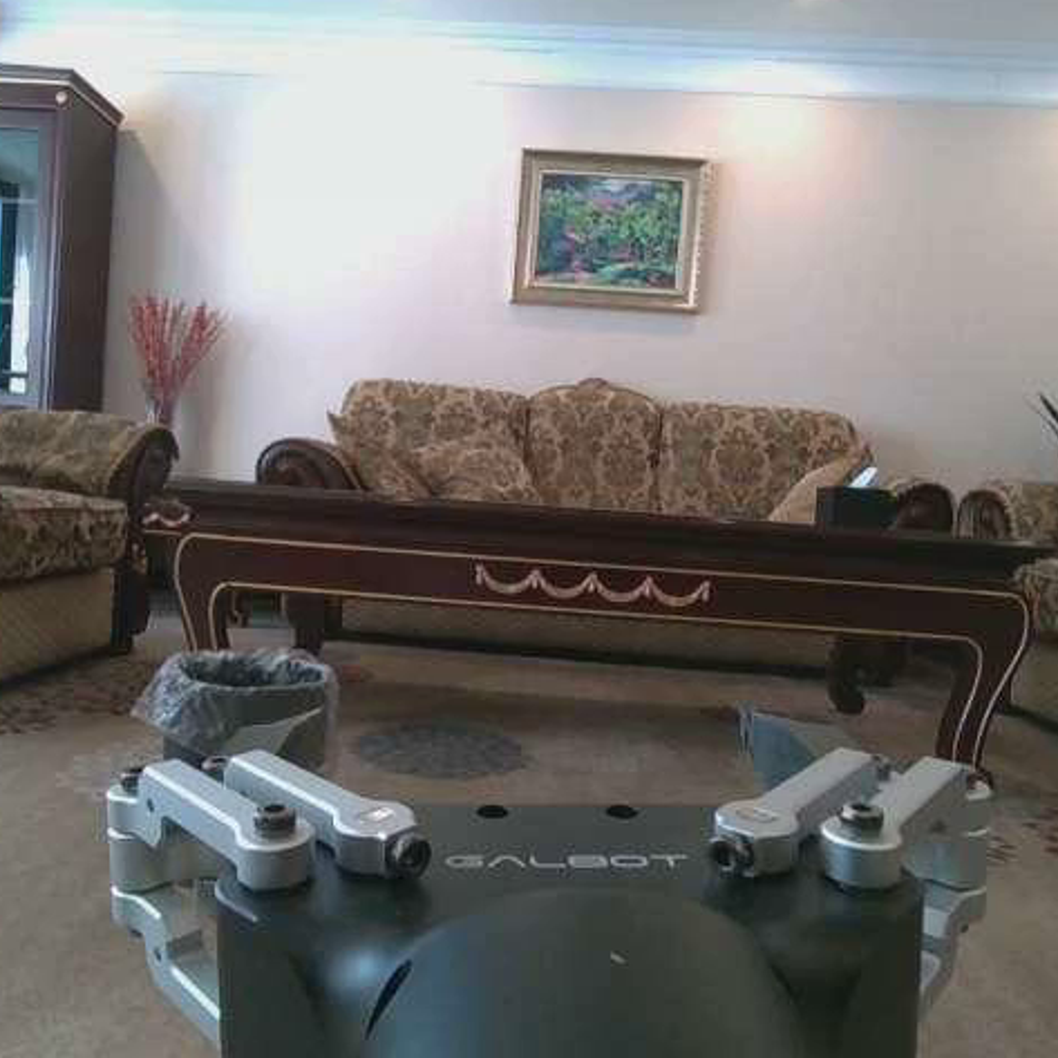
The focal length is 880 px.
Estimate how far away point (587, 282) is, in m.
3.727
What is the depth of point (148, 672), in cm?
225.7
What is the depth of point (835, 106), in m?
3.643
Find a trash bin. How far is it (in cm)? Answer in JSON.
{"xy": [218, 701], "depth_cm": 108.6}
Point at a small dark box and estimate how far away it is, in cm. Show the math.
Location: (844, 508)
Edge pixels: (818, 505), (894, 509)
Apparent span = sqrt((894 - 818)^2 + (509 - 505)^2) = 76 px
Real span ≈ 15.2 cm
Depth = focal length * real span / apparent span = 880 * 15.2 / 76 = 176.0 cm
